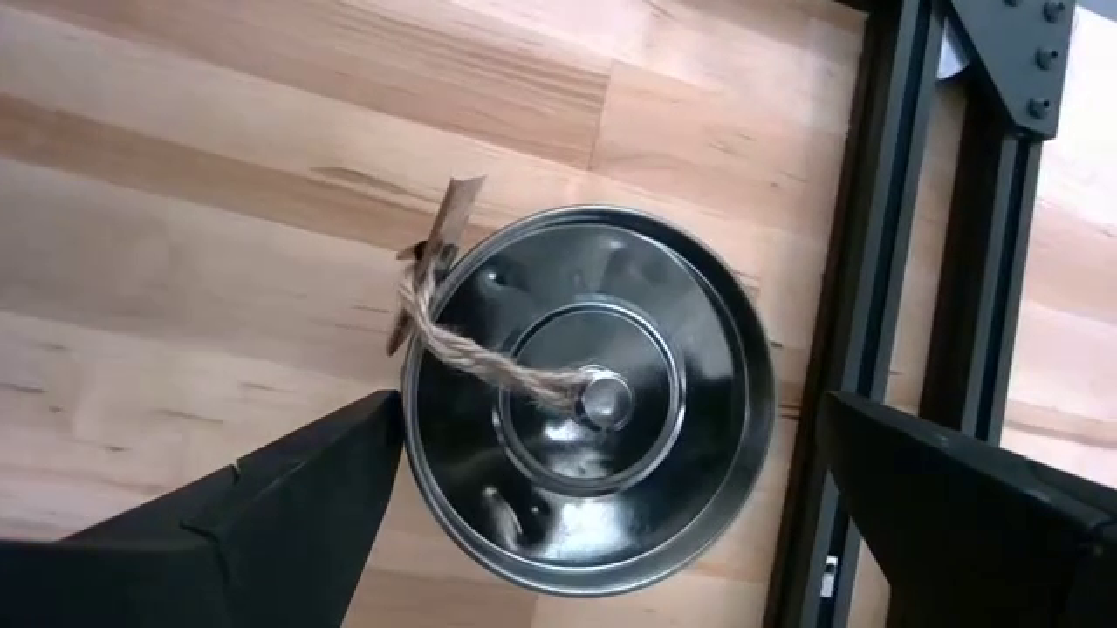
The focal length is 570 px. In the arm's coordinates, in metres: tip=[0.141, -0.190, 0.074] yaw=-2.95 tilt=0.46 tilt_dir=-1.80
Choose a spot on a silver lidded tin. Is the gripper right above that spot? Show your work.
Silver lidded tin: at (590, 398)
Spot straight below the gripper: (611, 405)
Offset right in the picture ≈ -0.005 m
Offset up in the picture ≈ 0.001 m
Picture right, in the arm's axes = (cos(yaw), sin(yaw)) = (cos(-2.95), sin(-2.95)) = (-0.982, -0.190)
Picture up, in the arm's axes = (-sin(yaw), cos(yaw)) = (0.190, -0.982)
Move = offset right · picture right + offset up · picture up = -0.005 · (-0.982, -0.190) + 0.001 · (0.190, -0.982) = (0.005, 0.000) m
Target = tip + move = (0.141, -0.190) + (0.005, 0.000) = (0.146, -0.190) m
Distance to move = √(0.005² + 0.000²) = 0.005 m
Lined up (within 0.02 m)? 0.005 < 0.02, so yes
